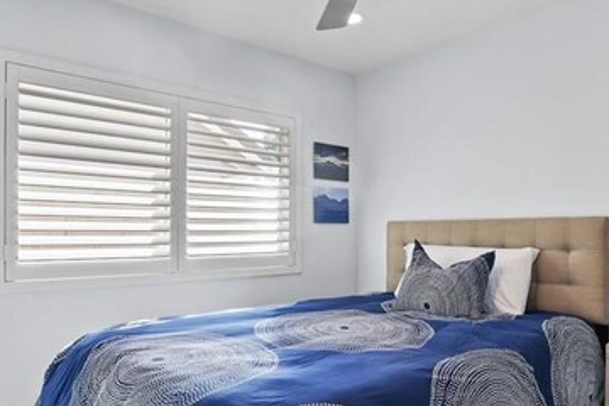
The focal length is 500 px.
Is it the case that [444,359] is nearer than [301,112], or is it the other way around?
[444,359]

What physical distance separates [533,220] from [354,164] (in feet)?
6.02

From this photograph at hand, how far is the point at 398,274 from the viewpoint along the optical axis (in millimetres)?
3734

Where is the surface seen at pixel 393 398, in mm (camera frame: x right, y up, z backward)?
(272, -591, -1449)

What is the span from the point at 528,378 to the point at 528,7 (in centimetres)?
226

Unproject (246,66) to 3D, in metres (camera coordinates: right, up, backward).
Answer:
(-0.40, 0.99, -3.81)

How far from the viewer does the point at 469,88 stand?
345 cm

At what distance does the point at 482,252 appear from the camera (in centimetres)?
283

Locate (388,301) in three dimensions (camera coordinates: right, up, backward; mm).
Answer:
(533, -620, -3038)

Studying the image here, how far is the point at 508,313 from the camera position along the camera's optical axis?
2547 millimetres

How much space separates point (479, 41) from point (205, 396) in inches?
117

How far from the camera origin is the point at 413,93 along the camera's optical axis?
3900 millimetres

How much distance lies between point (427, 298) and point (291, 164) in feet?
5.85

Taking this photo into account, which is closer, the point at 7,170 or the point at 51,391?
the point at 51,391

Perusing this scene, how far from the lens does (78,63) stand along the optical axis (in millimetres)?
3156

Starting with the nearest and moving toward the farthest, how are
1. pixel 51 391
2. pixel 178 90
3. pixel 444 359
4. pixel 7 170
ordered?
1. pixel 444 359
2. pixel 51 391
3. pixel 7 170
4. pixel 178 90

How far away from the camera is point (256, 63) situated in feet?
12.7

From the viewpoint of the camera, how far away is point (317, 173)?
13.6 feet

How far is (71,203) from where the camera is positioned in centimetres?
309

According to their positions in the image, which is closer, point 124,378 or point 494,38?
point 124,378

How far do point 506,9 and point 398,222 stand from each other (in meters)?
1.66

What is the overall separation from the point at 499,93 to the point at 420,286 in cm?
149

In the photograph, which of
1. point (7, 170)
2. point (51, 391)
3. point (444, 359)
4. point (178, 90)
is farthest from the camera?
point (178, 90)
